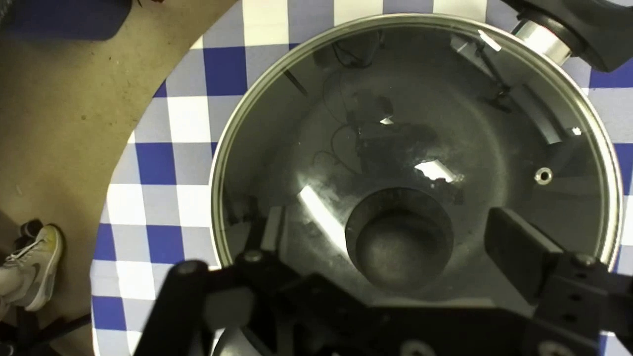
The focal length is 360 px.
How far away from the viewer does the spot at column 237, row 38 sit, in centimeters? 33 centimeters
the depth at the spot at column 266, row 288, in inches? 4 inches
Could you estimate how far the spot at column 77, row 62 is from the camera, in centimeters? 116 centimeters
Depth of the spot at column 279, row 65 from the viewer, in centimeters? 22 centimeters
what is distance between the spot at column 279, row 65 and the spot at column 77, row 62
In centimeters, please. 124 centimeters
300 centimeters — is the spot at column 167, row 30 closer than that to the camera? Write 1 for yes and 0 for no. 1
